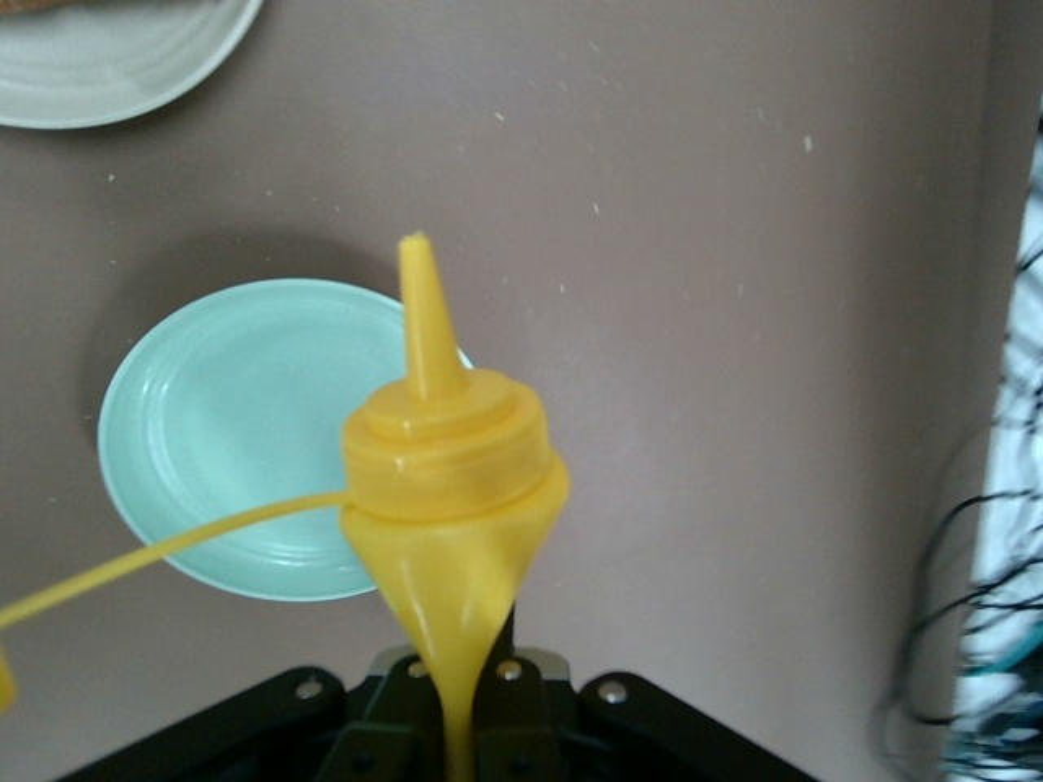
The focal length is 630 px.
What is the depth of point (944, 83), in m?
0.350
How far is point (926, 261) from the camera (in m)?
0.403
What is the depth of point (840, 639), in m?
0.574
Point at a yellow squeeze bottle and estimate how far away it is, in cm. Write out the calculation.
Location: (458, 481)
Opposite edges: (349, 481), (543, 540)
Apparent span = sqrt((543 - 349)^2 + (540 - 481)^2) = 203 px
Real span: about 3.8 cm
Distance = focal length * real span / apparent span = 630 * 3.8 / 203 = 11.8 cm
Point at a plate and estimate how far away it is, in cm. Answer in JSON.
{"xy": [92, 64], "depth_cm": 25.2}
